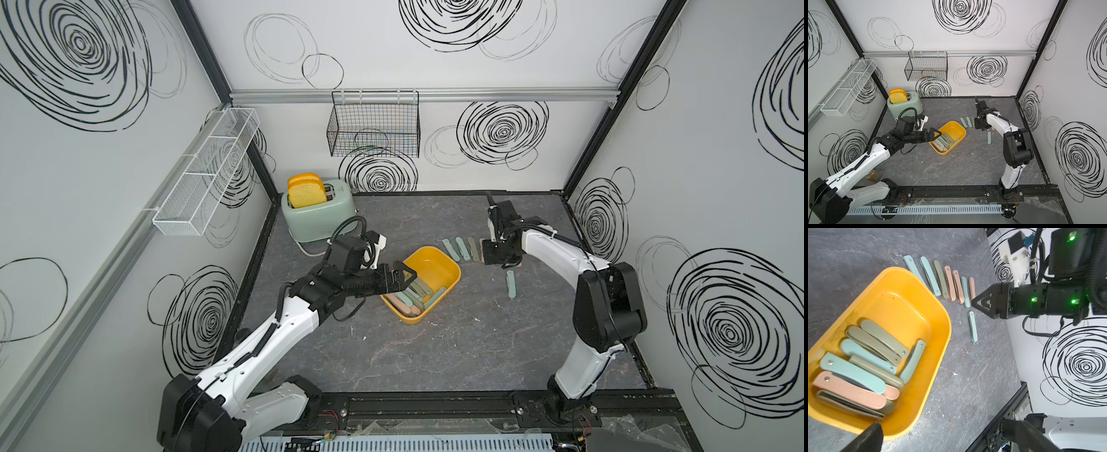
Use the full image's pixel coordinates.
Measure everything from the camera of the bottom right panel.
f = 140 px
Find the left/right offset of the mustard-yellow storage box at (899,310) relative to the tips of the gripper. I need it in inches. left 4.1 in
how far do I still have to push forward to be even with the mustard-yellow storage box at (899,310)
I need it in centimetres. around 24.1 cm
